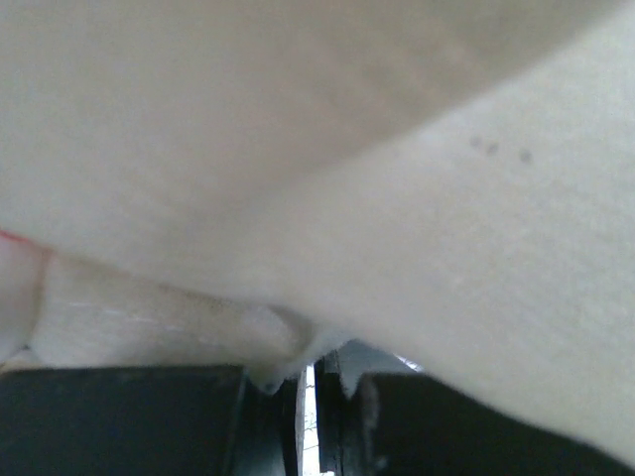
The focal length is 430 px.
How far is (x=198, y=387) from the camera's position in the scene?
0.03 m

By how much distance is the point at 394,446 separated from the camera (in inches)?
1.17

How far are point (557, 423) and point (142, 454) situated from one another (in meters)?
0.03

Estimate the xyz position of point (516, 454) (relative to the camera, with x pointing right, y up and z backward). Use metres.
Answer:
(0.014, -0.015, -0.029)

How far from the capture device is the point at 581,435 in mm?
30

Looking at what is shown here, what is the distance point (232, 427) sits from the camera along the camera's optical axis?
0.03 m

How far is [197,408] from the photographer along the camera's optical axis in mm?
32

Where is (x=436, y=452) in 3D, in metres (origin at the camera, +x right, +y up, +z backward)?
(0.008, -0.015, -0.029)

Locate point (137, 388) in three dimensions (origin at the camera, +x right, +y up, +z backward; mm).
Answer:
(-14, -12, -33)

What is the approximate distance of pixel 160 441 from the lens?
3.0 cm

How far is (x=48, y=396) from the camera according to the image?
32 millimetres

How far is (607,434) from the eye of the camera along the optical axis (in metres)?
0.03

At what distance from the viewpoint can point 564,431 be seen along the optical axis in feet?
0.10
